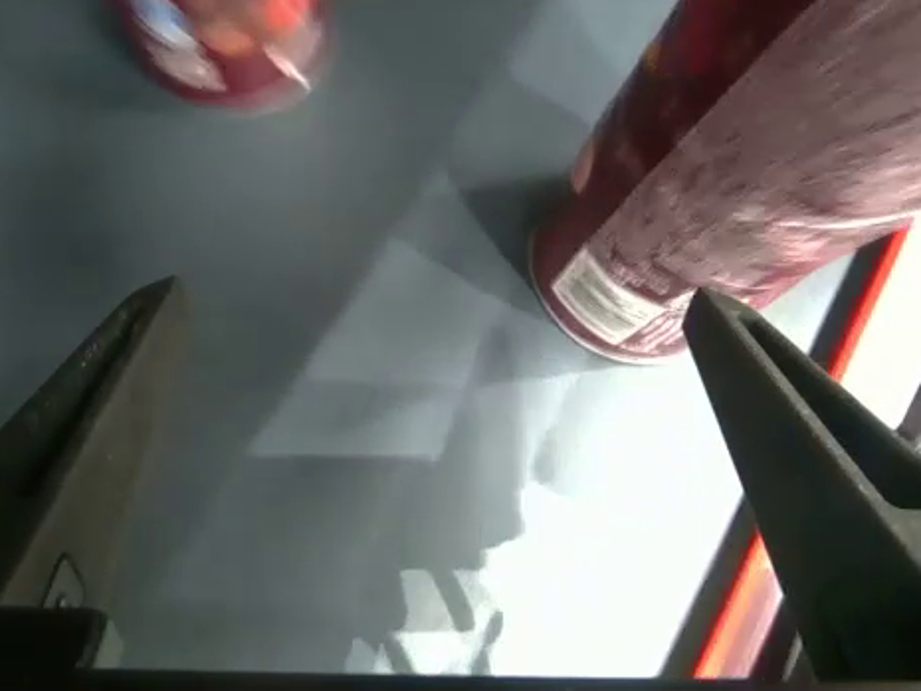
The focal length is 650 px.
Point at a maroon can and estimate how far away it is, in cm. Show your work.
Position in the image: (222, 30)
Edge pixels: (135, 43), (321, 43)
Size in pixels = 321 - 135 = 186 px
Physical size ≈ 5.6 cm
Depth = focal length * physical size / size in pixels = 650 * 5.6 / 186 = 19.6 cm
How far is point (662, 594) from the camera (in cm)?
18.6
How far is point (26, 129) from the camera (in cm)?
21.0
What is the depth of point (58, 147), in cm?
20.9
